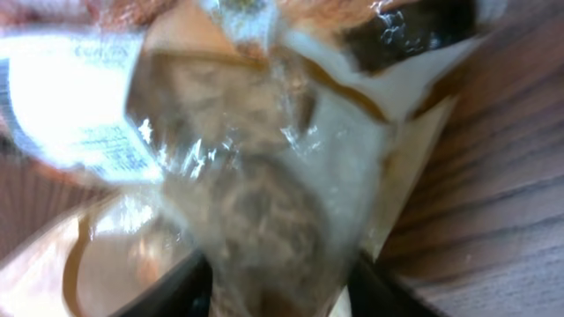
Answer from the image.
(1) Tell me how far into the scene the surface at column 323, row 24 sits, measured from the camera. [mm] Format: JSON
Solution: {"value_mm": 81}
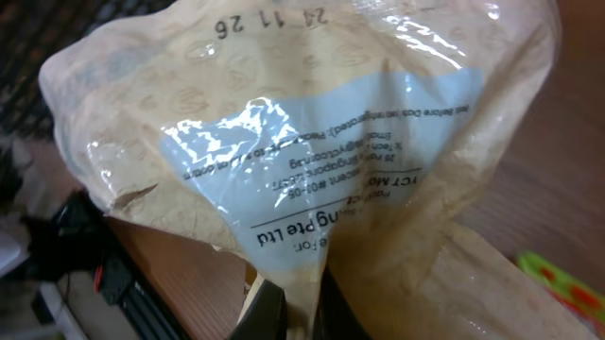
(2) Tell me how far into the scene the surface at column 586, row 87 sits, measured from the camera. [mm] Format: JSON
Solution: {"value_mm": 363}
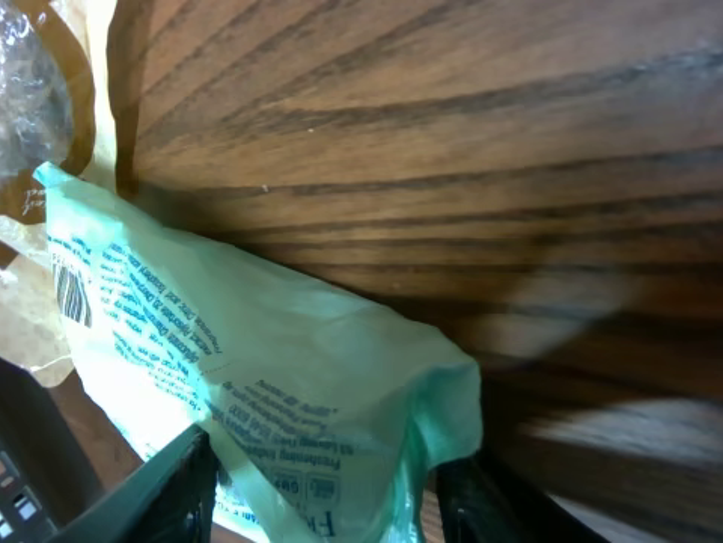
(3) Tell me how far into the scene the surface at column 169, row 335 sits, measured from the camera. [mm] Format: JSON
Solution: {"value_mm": 92}
